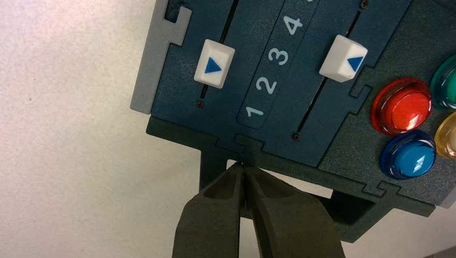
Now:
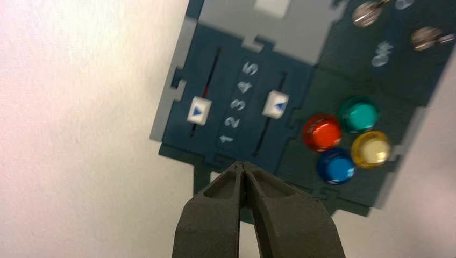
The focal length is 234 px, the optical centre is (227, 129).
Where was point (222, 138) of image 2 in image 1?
[248, 111]
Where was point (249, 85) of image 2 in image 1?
[298, 23]
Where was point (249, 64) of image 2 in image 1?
out of view
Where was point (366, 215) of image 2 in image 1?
[428, 215]
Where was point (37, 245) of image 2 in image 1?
[0, 227]
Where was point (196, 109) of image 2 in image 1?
[210, 62]
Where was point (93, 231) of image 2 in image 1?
[69, 211]
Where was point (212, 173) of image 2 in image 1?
[228, 161]
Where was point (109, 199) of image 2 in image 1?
[85, 174]
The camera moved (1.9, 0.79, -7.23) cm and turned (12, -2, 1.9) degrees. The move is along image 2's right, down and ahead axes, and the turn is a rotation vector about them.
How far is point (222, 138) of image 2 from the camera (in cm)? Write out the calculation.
Same point in image 1: (248, 111)
Lens distortion: small
Without the rotation = (248, 111) rotated by (-12, 2, -1.9) degrees = (257, 159)
Shift in x = 257 - 222 = 35 px
Pixels from centre = 257 - 227 = 30 px
Depth = (focal length * move right - pixels from centre * move ahead) / shift = (234 * 1.9 - 30 * (-7.23)) / 35 = (444.6 - (-216.9)) / 35 = 661.5 / 35 = 18.9 cm
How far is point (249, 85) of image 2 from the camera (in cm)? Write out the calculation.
Same point in image 1: (298, 23)
Lens distortion: small
Without the rotation = (298, 23) rotated by (-12, 2, -1.9) degrees = (299, 75)
Shift in x = 299 - 249 = 50 px
Pixels from centre = 299 - 227 = 72 px
Depth = (focal length * move right - pixels from centre * move ahead) / shift = (234 * 1.9 - 72 * (-7.23)) / 50 = (444.6 - (-520.56)) / 50 = 965.16 / 50 = 19.3 cm
